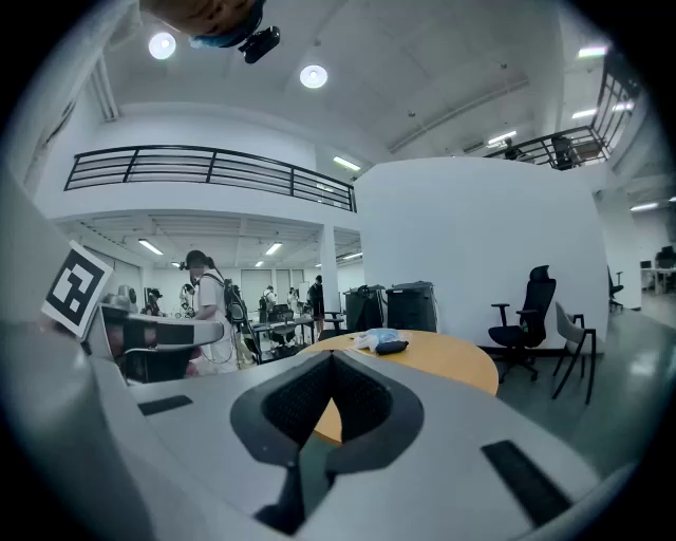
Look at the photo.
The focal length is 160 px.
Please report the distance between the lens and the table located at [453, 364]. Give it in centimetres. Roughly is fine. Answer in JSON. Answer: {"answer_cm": 55}
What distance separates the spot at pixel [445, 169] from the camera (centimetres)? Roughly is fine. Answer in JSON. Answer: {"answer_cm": 195}
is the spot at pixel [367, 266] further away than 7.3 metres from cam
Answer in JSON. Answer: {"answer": false}
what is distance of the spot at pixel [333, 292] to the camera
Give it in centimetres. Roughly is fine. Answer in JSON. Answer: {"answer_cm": 295}
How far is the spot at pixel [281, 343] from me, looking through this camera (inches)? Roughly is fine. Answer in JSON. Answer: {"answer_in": 107}
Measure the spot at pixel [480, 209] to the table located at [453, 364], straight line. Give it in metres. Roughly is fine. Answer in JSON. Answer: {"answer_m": 2.18}
